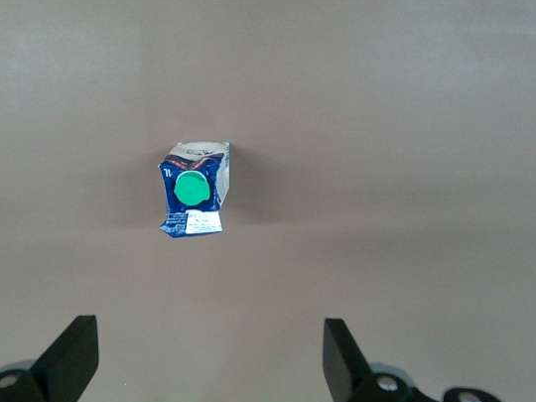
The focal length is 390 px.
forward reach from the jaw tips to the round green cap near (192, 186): 21.3 cm
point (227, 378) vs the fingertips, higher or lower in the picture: lower
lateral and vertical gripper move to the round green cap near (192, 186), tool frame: left 3.3 cm, up 3.7 cm
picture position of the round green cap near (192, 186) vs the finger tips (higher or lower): higher
